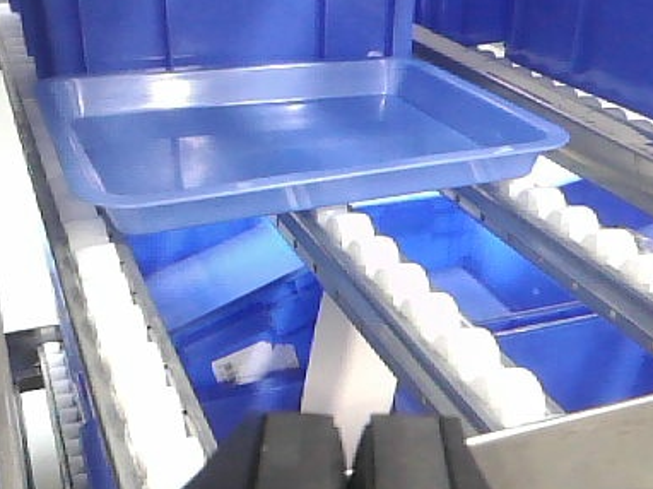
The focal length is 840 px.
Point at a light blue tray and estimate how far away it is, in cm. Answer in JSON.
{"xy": [293, 132], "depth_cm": 65.8}
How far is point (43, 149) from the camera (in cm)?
56.3
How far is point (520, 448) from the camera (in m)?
0.304
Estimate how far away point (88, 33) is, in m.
0.640
